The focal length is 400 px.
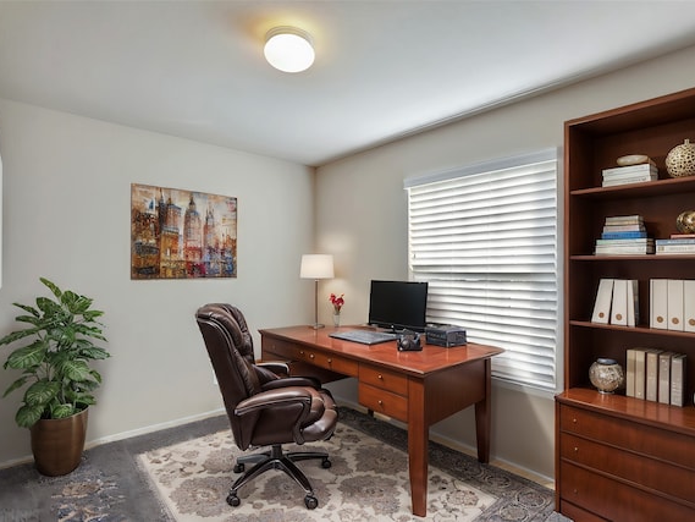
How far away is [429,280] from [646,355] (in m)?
1.53

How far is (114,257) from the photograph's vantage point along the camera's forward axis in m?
3.16

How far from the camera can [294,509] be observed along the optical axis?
2.18 metres

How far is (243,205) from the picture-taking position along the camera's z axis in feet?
12.5

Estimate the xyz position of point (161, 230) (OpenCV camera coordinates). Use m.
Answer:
(-1.53, -0.25, 3.37)

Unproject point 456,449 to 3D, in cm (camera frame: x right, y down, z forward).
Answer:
(79, 137, 286)

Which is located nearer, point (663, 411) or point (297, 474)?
point (663, 411)

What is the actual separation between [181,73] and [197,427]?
266 cm

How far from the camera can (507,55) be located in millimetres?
2037

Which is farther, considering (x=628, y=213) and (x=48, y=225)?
(x=48, y=225)

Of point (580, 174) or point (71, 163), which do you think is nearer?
point (580, 174)

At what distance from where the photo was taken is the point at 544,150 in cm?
243

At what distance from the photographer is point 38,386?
8.27 feet

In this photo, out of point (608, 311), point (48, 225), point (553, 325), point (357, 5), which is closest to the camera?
point (357, 5)

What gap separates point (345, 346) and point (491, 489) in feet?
4.00

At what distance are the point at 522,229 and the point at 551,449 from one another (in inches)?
54.6

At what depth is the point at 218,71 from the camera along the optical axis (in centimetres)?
228

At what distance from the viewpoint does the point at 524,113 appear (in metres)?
2.55

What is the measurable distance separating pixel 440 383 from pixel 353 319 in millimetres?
1745

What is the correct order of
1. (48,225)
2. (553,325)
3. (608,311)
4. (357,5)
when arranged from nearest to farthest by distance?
(357,5) < (608,311) < (553,325) < (48,225)

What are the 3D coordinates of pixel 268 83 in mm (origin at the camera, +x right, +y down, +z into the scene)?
(-475, -1067, 2417)

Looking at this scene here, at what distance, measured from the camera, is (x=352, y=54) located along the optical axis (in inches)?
81.1

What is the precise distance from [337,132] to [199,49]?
138cm
